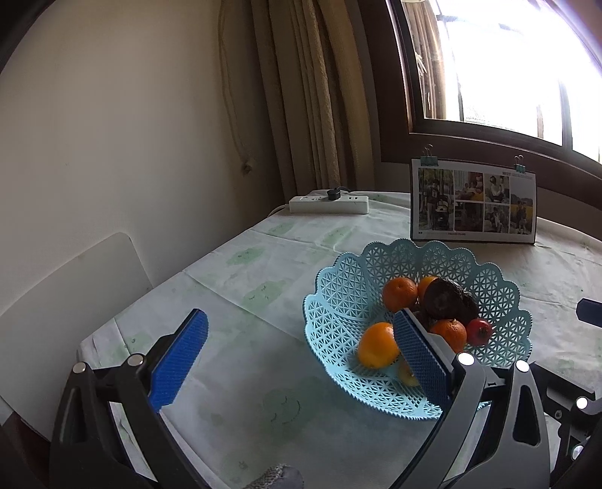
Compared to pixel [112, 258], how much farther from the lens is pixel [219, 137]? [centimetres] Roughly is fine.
21
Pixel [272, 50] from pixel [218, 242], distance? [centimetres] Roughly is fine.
75
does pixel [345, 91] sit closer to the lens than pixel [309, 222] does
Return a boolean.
false
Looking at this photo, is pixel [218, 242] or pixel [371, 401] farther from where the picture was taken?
pixel [218, 242]
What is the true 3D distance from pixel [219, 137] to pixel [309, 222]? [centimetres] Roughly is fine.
47
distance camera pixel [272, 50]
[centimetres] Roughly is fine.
63
